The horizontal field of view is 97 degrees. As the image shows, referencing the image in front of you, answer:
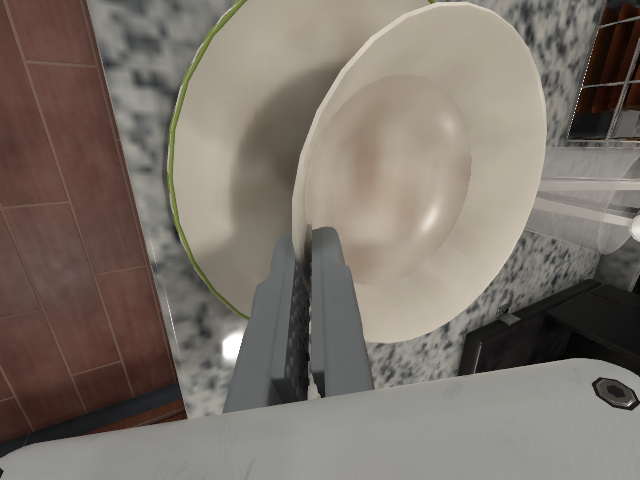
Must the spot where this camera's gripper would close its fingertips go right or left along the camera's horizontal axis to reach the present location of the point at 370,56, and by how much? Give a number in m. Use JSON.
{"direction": "right", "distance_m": 0.022}

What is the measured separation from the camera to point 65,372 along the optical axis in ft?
3.264

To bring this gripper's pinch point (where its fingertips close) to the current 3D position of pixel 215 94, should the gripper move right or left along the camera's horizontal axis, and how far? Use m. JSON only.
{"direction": "left", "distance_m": 0.045}

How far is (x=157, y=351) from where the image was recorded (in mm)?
1121

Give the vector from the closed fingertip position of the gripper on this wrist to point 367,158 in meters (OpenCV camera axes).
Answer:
(0.031, -0.041, 0.011)

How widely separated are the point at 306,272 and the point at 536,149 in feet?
0.475

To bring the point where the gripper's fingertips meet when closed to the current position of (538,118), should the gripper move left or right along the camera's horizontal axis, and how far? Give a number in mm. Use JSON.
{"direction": "right", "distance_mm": 117}

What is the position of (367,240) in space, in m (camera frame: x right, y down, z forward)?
(0.029, 0.000, 0.176)

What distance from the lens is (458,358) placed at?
0.356 meters

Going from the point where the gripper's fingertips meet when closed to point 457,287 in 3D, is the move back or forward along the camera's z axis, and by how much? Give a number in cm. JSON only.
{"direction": "forward", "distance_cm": 3.0}

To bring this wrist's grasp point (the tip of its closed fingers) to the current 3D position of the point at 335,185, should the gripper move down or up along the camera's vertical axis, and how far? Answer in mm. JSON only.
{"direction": "up", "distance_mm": 26}

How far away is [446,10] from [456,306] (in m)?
0.144

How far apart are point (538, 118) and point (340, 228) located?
116 mm

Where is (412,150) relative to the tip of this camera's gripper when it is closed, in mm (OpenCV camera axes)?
(59, -49, 23)

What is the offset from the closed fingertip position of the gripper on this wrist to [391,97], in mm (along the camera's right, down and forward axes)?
(41, -68, -3)

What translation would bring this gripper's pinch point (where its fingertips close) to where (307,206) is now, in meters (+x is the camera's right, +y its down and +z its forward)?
(-0.001, -0.012, -0.009)

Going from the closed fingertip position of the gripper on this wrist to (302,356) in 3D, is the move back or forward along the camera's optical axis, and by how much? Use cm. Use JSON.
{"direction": "back", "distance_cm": 6.2}

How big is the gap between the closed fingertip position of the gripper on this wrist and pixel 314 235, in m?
0.027

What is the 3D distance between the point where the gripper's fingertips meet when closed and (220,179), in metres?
0.056

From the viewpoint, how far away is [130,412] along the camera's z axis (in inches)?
42.27
